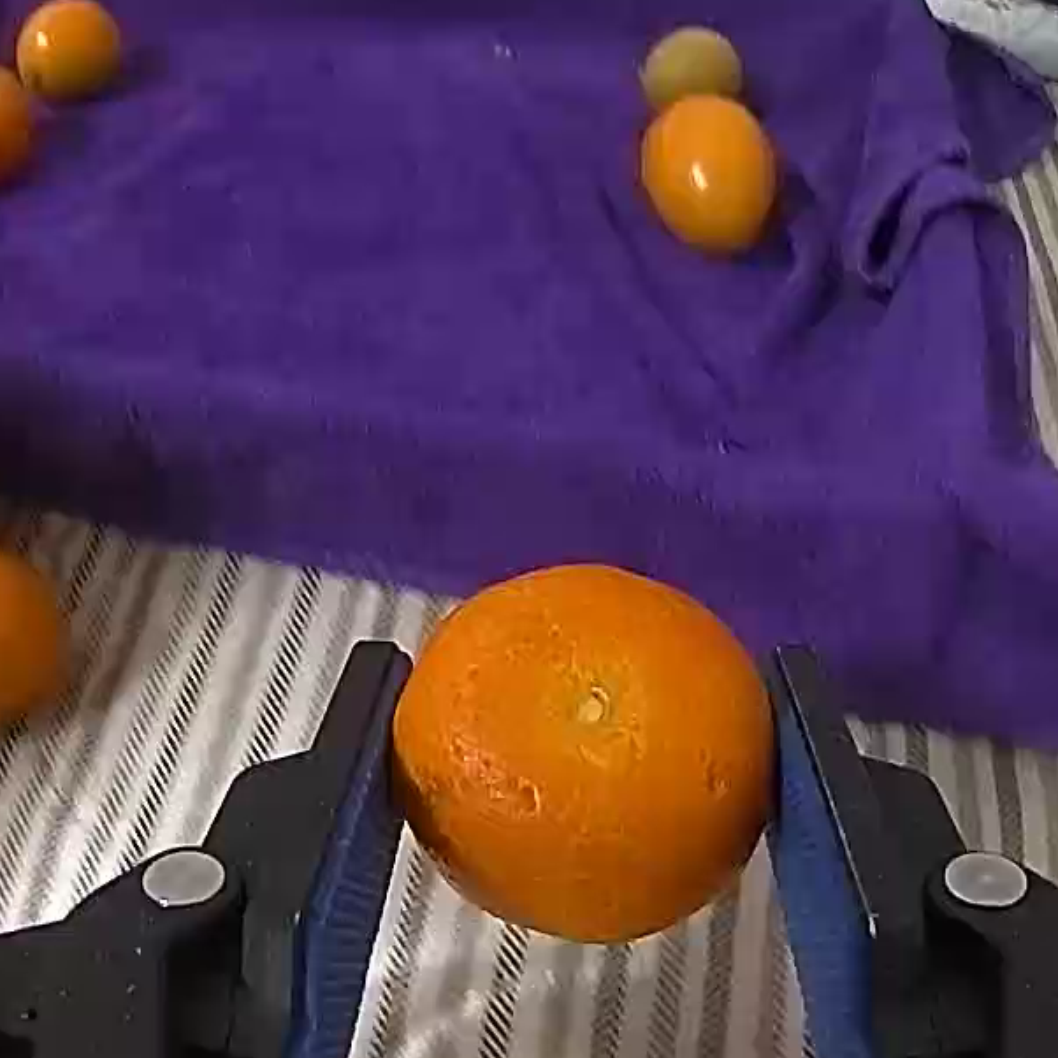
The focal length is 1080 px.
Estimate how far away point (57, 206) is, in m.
0.26
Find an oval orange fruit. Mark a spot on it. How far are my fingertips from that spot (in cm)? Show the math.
Where the fingertips would meet: pixel (592, 696), depth ~ 12.9 cm
Oval orange fruit: pixel (703, 150), depth ~ 23.9 cm
Forward = object depth - fingertip depth = 23.9 - 12.9 = 11.0 cm
Right of the fingertips ~ 2.6 cm
Down from the fingertips ~ -9.3 cm
Straight-line distance = sqrt(forward**2 + right**2 + down**2) = sqrt(11.0**2 + 2.6**2 + (-9.3)**2) = 14.6 cm
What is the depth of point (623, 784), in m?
0.09
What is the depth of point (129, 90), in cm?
30.6
